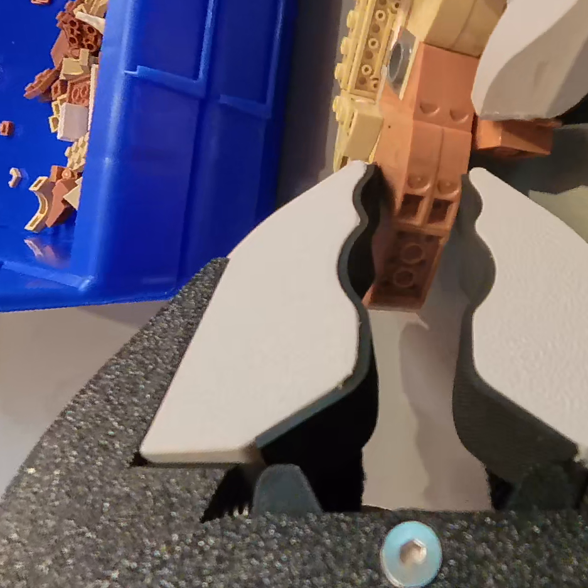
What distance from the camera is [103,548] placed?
66 mm

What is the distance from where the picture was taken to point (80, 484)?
7.2cm

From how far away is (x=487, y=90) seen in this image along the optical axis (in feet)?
0.312

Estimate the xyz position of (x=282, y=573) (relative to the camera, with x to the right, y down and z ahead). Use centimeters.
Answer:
(0.1, 2.6, 5.5)

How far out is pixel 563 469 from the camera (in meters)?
0.058

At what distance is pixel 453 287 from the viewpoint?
0.523 ft

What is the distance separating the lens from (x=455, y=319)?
0.522ft

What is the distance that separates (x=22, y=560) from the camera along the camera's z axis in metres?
0.067

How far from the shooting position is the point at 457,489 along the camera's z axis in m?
0.161

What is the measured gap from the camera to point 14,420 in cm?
38.3
